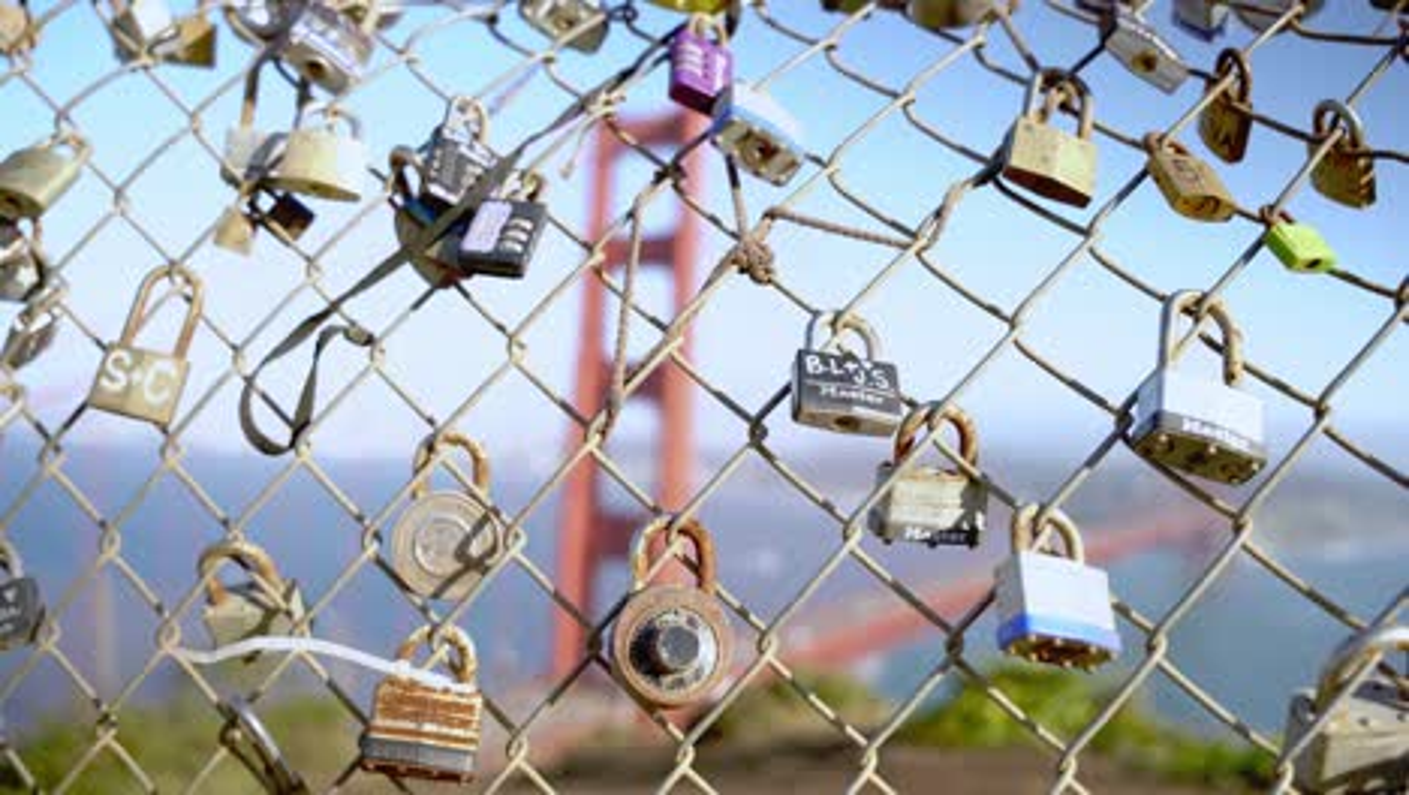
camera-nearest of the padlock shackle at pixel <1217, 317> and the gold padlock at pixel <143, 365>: the padlock shackle
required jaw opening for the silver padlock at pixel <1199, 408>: 0.048 metres
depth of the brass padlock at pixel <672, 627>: 0.967 metres
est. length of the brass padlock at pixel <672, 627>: 0.074 metres
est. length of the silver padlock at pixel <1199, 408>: 0.073 metres
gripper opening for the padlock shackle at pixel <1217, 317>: 0.034 metres
